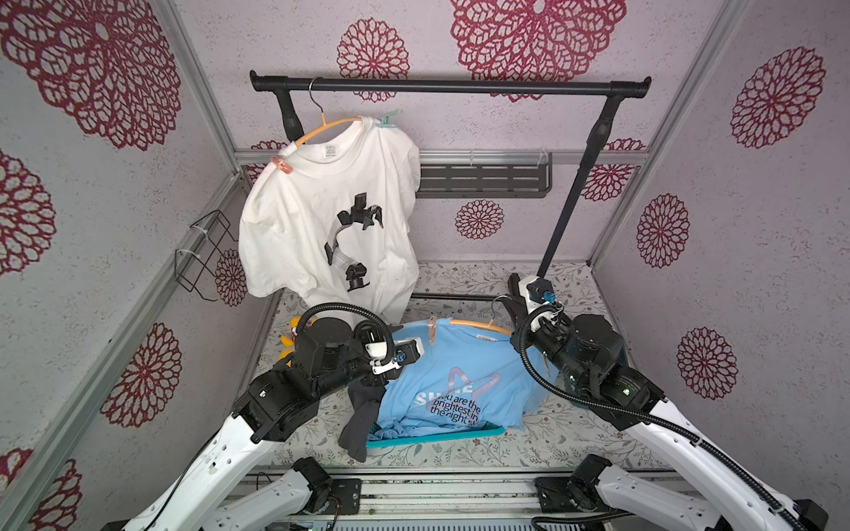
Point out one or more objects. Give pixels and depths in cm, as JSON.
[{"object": "white t-shirt", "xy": [287, 221], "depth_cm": 65.6}, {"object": "mint green clothespin", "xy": [384, 123], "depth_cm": 68.4}, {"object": "wooden hanger with metal hook", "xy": [325, 125], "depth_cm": 61.2}, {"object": "pink clothespin", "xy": [286, 167], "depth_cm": 58.1}]
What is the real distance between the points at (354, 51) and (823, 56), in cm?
88.0
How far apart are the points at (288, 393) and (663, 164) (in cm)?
110.7
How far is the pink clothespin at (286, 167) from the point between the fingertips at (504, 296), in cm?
46.8
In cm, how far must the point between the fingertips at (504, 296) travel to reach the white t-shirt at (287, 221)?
45.6
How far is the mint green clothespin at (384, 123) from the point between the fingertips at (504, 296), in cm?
43.5
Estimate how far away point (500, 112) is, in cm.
87.1
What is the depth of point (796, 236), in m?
0.603
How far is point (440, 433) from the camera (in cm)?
76.9
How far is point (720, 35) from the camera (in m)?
0.725
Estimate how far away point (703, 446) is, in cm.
42.8
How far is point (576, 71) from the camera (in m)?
0.801
